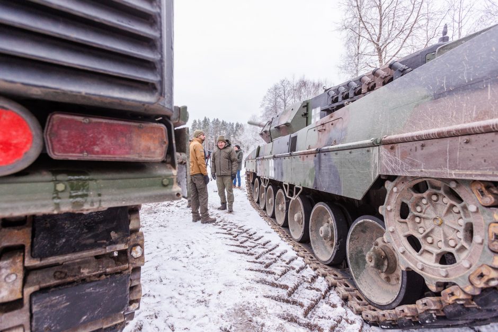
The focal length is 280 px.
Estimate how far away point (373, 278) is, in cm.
224.3
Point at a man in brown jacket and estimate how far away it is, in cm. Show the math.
Pixel: (198, 180)
Endpoints: (196, 130), (202, 222)
Size in pixels = √((202 − 196)² + (222 − 130)²) = 92 px
True size ≈ 152.8 cm
Distance = focal length × true size / size in pixels = 280 × 152.8 / 92 = 465.0 cm
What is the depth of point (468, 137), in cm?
132.2
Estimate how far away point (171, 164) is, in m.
1.238
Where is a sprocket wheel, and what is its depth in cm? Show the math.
Pixel: (435, 227)
Endpoints: (402, 177), (468, 284)
Size in pixels = √((468 − 402)² + (284 − 177)²) = 126 px
True size ≈ 68.0 cm
Distance = focal length × true size / size in pixels = 280 × 68.0 / 126 = 151.1 cm
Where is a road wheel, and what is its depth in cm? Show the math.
Pixel: (379, 266)
Endpoints: (353, 223), (400, 304)
Size in pixels = √((400 − 353)² + (304 − 223)²) = 94 px
True size ≈ 70.6 cm
Distance = focal length × true size / size in pixels = 280 × 70.6 / 94 = 210.3 cm
